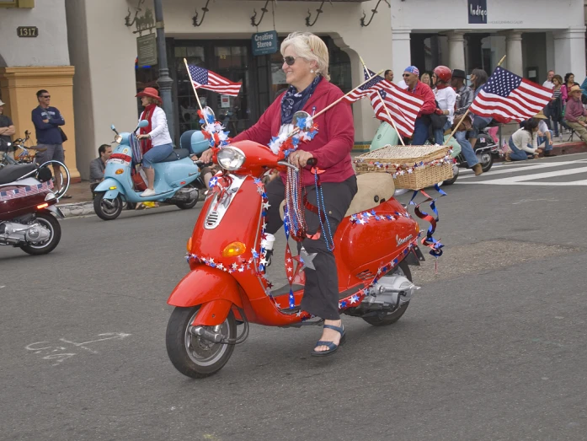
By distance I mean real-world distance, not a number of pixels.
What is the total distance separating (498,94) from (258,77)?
1666cm

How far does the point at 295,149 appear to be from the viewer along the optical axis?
4700 millimetres

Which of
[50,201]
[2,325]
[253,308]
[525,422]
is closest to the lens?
[525,422]

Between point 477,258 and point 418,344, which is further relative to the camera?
point 477,258

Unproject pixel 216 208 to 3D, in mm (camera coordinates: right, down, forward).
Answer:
(-409, -63, 4730)

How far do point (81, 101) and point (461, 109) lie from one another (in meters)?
8.99

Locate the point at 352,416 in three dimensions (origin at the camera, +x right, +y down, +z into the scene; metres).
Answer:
(0.27, 0.90, 4.09)

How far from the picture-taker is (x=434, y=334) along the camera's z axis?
5.46m

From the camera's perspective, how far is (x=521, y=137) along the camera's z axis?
1844cm

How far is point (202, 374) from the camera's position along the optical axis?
185 inches

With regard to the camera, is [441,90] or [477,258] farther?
[441,90]

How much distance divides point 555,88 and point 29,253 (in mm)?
16221

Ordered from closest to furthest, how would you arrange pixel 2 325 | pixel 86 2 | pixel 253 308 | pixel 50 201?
1. pixel 253 308
2. pixel 2 325
3. pixel 50 201
4. pixel 86 2

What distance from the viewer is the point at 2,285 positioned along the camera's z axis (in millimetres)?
7737

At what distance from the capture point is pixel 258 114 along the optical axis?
23412 millimetres

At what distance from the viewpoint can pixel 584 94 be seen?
22.3m

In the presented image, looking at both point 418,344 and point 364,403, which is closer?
point 364,403

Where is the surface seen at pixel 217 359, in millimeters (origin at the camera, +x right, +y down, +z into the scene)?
(-410, 752, 4792)

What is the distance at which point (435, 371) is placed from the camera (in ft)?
15.4

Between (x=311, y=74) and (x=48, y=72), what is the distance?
46.7ft

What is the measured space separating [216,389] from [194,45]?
60.1ft

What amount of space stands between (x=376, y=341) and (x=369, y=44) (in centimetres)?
1889

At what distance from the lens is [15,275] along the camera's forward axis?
823 centimetres
